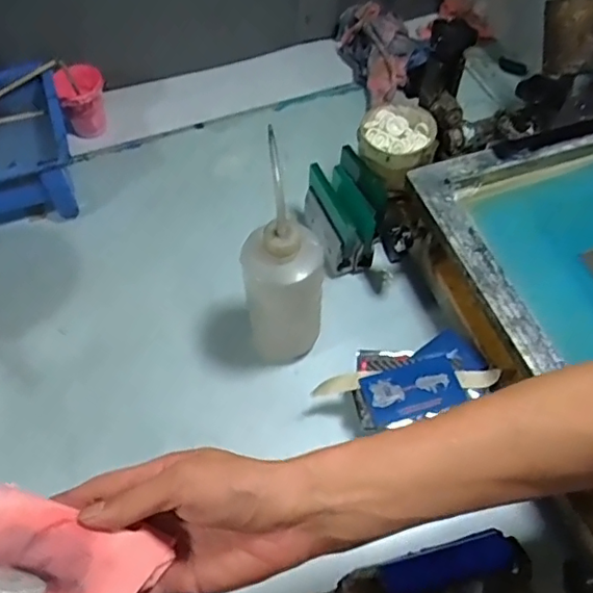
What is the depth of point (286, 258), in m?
0.512
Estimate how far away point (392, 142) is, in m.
0.636
